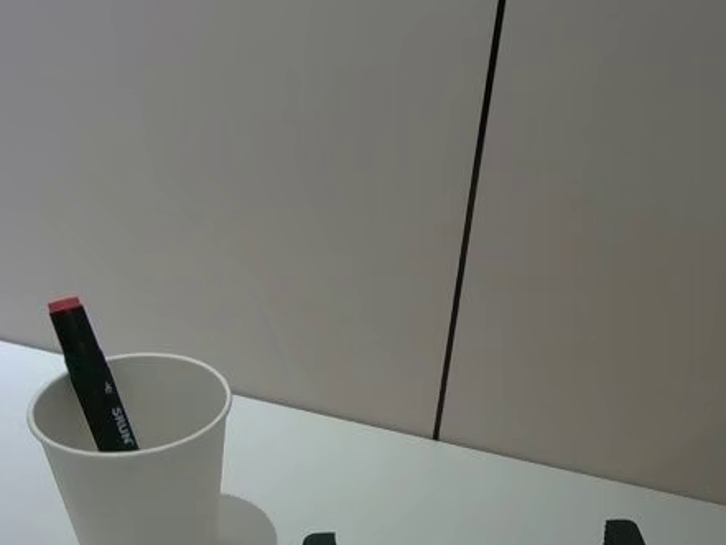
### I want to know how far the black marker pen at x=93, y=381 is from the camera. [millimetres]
approximately 320 millimeters

